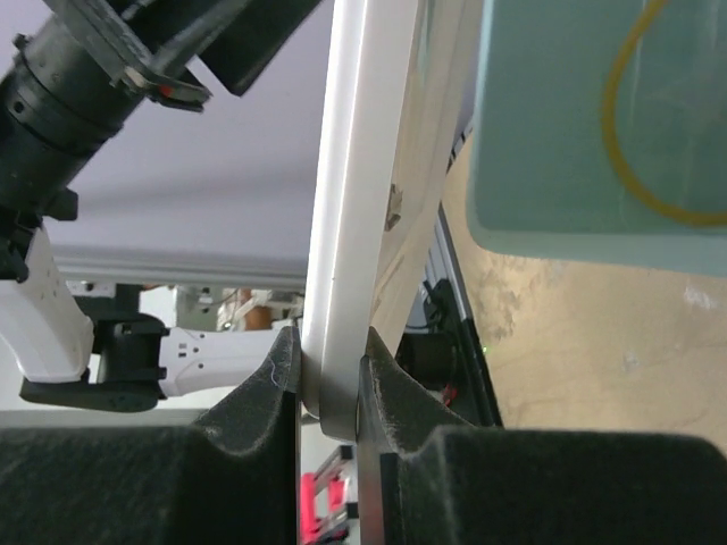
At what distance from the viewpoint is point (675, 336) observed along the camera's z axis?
33.2 centimetres

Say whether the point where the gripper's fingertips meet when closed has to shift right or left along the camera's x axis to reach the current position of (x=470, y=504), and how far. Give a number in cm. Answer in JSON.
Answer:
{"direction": "right", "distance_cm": 1.7}

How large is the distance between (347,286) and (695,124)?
0.320m

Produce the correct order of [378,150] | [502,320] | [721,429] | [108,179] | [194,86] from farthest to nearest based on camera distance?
[108,179], [502,320], [721,429], [194,86], [378,150]

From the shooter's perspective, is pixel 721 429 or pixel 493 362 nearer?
pixel 721 429

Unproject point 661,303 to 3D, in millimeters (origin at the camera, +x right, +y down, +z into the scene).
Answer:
(202, 21, 343)

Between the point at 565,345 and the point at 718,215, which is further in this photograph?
the point at 565,345

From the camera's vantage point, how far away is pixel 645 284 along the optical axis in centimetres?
35.6

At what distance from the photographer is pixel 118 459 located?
0.104 feet

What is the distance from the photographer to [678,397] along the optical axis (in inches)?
12.88

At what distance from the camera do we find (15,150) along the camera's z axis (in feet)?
0.819

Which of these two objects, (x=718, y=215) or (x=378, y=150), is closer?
(x=378, y=150)

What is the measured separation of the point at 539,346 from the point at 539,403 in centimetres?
5.2

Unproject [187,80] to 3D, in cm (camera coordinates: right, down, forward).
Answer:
(-9.0, -9.8, 24.8)

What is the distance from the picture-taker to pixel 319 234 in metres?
0.106

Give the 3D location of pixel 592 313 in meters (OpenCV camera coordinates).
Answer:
(0.182, 0.033, 0.404)

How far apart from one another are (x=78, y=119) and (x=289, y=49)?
0.356 meters

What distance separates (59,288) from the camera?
0.389 metres

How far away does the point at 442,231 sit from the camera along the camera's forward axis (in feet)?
2.171

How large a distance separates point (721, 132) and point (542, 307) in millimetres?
202

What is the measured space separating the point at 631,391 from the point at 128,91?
0.375 m

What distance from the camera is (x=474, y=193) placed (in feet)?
0.987

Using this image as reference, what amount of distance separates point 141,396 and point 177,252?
40.6cm

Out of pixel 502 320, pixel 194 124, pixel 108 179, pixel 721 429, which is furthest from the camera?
pixel 108 179

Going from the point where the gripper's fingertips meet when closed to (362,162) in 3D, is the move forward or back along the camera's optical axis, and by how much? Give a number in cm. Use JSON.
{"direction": "back", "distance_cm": 5.1}

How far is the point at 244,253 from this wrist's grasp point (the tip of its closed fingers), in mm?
744

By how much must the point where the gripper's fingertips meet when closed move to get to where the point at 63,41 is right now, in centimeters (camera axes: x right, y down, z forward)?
(-13.4, -12.8, 7.8)
